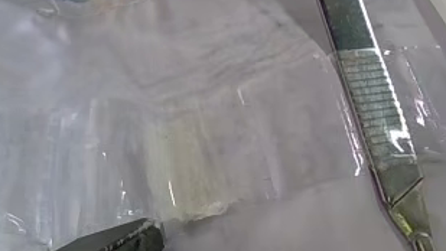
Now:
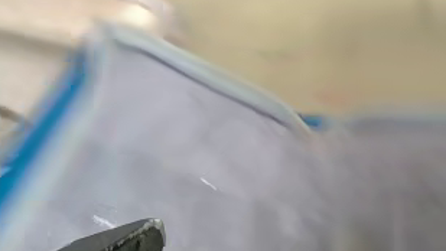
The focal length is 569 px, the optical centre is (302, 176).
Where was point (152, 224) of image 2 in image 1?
on the gripper
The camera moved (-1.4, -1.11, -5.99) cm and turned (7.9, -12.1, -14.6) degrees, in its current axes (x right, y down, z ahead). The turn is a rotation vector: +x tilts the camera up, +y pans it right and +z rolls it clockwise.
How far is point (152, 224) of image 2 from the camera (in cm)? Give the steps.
Match in image 1: it moves with the camera, so can't triangulate
Depth: about 9.7 cm
